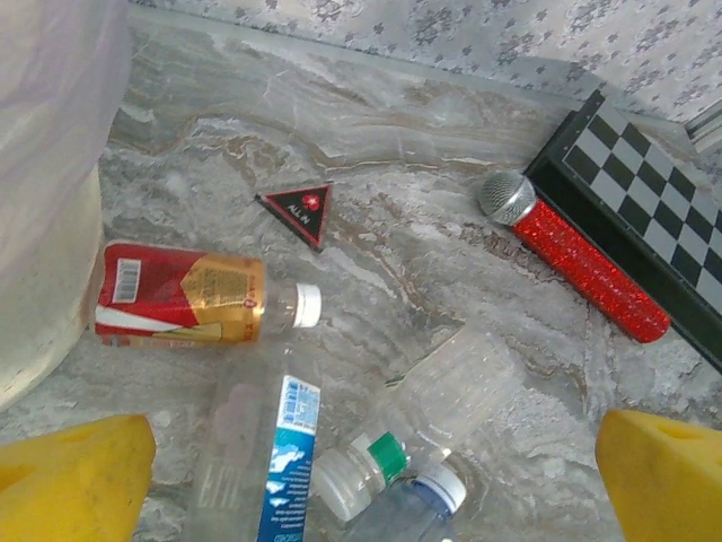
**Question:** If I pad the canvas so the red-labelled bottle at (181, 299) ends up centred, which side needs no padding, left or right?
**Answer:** Right.

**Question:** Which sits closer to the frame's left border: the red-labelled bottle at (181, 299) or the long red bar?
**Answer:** The red-labelled bottle.

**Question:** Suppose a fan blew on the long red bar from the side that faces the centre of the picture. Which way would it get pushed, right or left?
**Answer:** Right.

